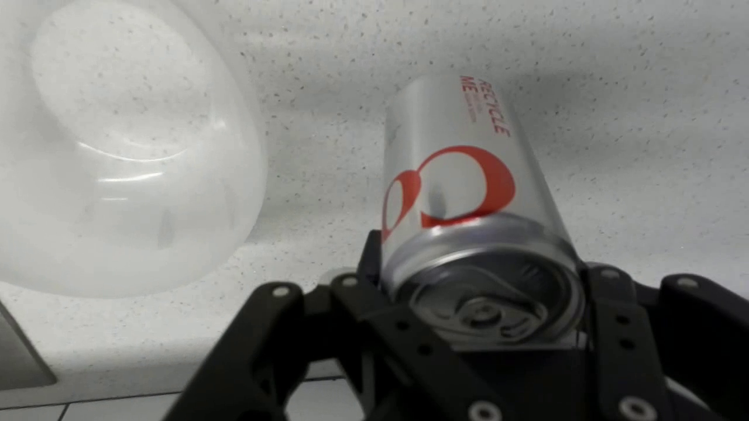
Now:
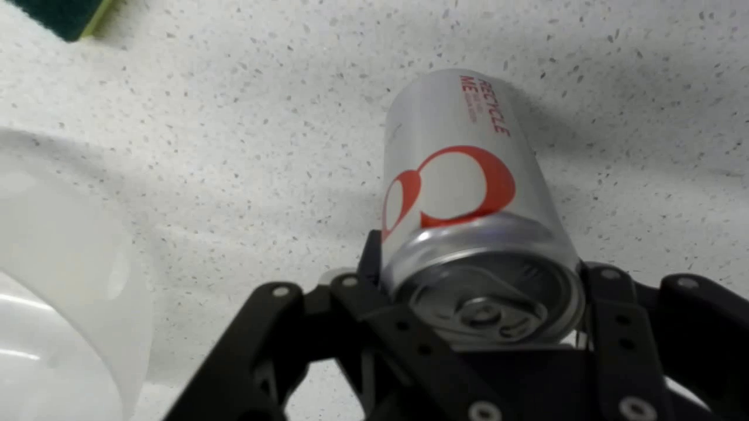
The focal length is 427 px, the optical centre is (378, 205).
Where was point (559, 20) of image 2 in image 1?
out of view
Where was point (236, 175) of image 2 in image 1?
out of view
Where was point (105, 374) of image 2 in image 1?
[218, 211]
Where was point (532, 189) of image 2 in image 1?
moved
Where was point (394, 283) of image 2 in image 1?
on the gripper
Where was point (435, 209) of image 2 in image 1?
moved
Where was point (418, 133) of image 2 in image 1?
moved
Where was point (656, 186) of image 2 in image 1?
out of view
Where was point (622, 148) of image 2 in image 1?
out of view
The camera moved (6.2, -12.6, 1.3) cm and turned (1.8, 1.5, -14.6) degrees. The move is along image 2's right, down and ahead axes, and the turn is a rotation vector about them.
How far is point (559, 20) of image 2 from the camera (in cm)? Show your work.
In image 1: out of view, so can't triangulate
Estimated depth ≈ 17.9 cm
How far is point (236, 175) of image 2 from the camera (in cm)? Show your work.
In image 1: out of view, so can't triangulate
Estimated depth ≈ 22.8 cm
